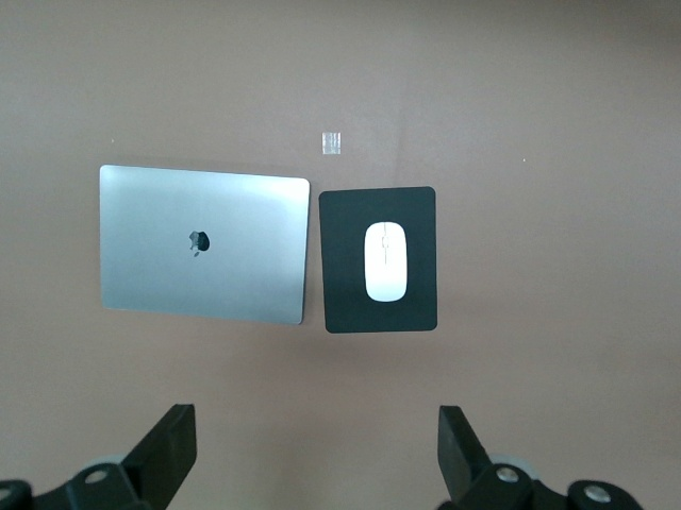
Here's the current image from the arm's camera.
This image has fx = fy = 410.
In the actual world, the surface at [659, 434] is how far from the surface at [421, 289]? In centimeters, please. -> ~41.3 cm
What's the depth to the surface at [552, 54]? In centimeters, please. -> ~54.1 cm
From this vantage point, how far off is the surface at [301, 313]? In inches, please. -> ~23.6 in
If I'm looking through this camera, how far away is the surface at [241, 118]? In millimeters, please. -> ~576 mm
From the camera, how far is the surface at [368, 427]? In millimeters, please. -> ~628 mm
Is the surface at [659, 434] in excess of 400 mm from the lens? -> yes
